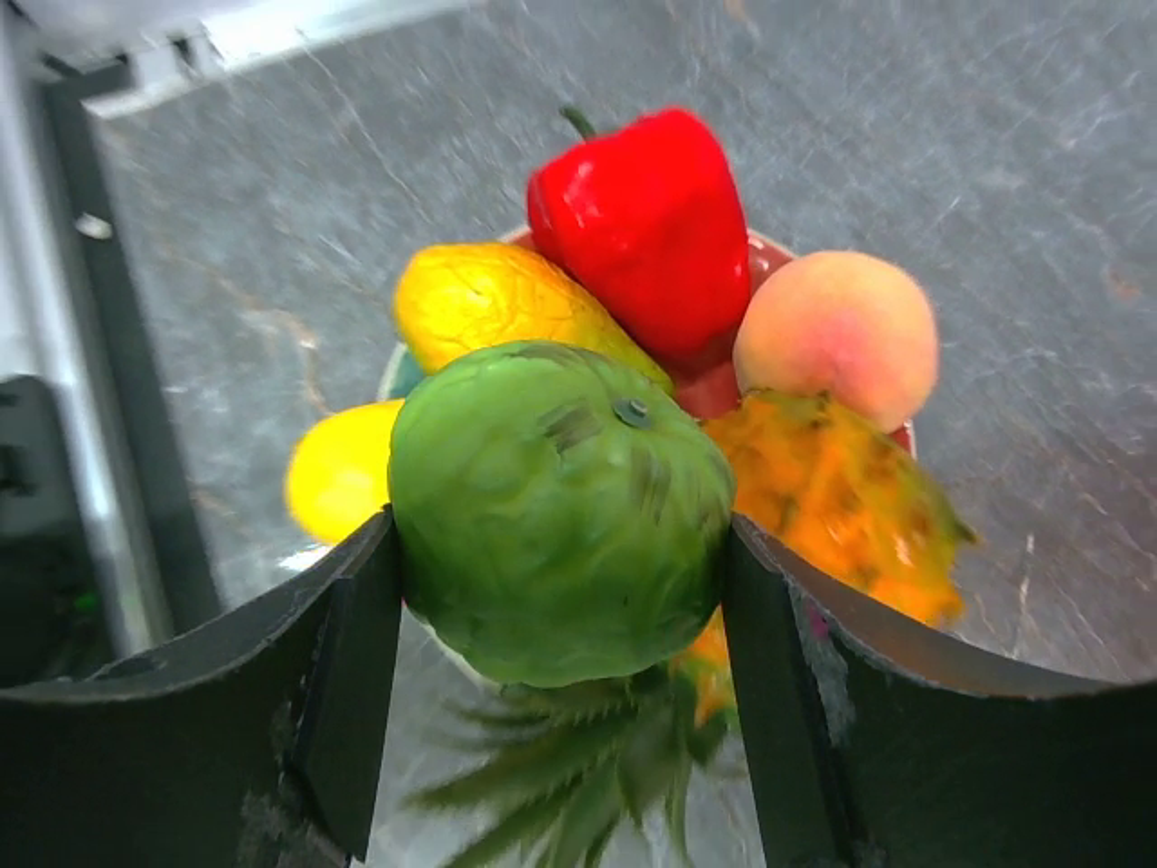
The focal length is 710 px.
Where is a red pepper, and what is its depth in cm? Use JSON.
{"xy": [640, 225], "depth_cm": 24.2}
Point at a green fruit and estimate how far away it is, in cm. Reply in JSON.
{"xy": [561, 516], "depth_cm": 11.8}
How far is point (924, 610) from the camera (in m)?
0.199
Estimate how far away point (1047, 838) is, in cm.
5.1
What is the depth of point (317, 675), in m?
0.091
